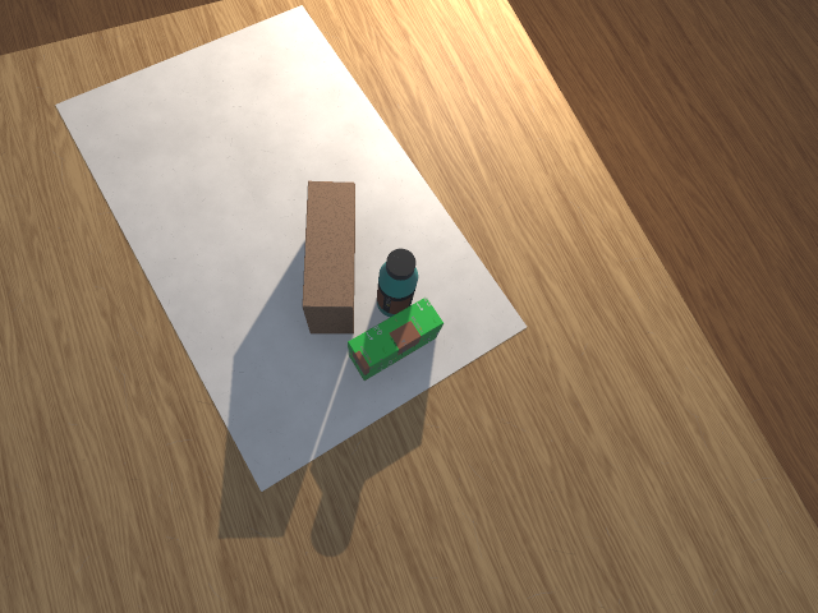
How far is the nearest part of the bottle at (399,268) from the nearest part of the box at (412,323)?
0.9 centimetres.
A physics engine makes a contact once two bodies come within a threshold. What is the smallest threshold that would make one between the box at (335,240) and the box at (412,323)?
1.9 centimetres.
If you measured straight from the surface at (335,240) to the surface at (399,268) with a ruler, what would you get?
7.8 centimetres.
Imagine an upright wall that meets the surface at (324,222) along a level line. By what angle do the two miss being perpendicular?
0 degrees.
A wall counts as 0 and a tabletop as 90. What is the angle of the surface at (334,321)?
0 degrees.
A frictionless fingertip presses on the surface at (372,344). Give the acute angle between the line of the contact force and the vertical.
0 degrees.
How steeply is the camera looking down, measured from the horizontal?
71 degrees.
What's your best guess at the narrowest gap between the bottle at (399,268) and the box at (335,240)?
2.7 centimetres.
